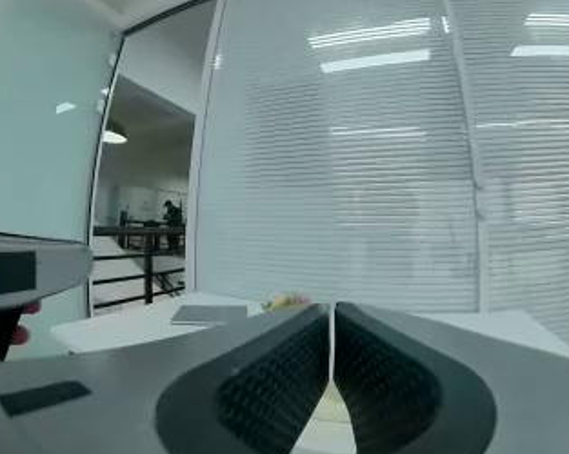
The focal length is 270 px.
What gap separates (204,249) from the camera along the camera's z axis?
117.1 cm

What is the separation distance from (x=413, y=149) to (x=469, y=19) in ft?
1.96

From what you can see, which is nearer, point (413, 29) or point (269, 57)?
point (413, 29)

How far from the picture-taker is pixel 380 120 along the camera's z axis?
872 mm

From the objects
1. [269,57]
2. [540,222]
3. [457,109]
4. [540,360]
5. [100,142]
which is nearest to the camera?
[540,360]

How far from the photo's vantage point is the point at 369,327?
8.9 cm

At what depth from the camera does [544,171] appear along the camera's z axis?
0.63m

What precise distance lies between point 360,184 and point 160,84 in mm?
2058

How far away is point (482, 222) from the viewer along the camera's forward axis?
0.73 metres

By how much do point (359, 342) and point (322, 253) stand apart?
87.6 centimetres

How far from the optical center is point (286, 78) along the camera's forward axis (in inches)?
40.58

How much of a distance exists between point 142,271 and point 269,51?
212.2cm

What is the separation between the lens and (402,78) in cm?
83.2

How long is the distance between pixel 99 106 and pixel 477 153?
212.1cm

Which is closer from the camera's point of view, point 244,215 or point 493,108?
point 493,108

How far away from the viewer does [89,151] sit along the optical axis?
1.57m

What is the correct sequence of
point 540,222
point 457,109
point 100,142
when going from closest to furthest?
point 540,222
point 457,109
point 100,142

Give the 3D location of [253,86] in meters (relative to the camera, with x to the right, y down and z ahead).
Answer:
(-0.151, -0.604, 1.094)

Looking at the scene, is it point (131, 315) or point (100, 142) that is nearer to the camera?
point (131, 315)

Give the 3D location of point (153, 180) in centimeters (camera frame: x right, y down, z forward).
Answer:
(-133.0, -42.7, 267.9)

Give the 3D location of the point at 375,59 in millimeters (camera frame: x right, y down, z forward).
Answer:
(336, -636, 872)

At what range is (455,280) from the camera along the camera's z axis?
780 mm

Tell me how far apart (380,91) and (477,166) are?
436 mm
